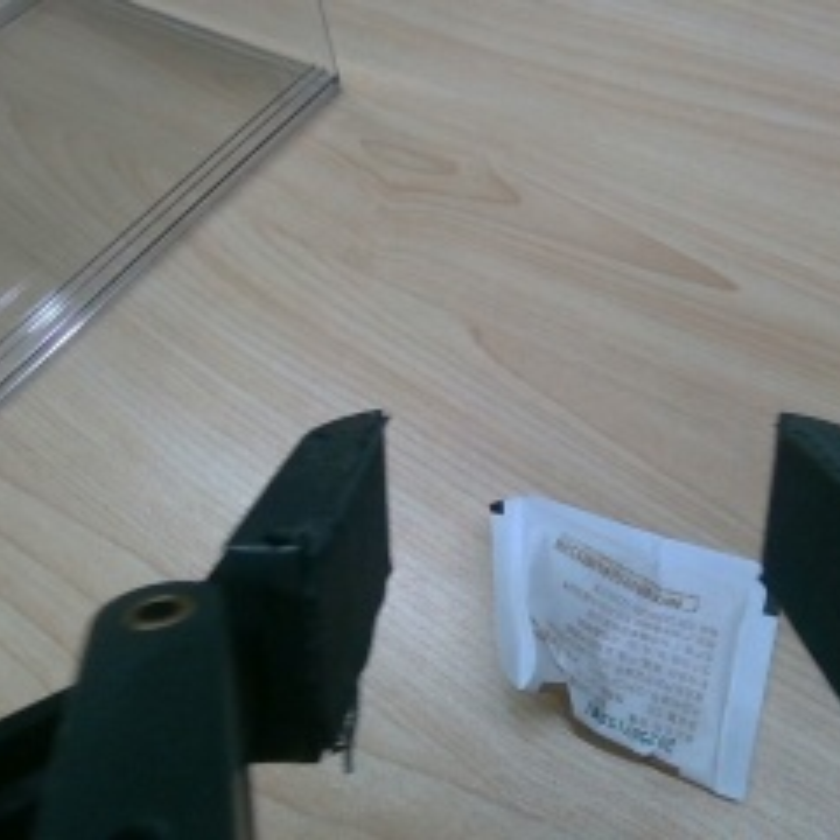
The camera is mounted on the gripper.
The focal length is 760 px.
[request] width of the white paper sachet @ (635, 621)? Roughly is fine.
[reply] 0.06 meters
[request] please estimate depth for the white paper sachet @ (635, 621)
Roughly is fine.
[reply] 0.16 meters
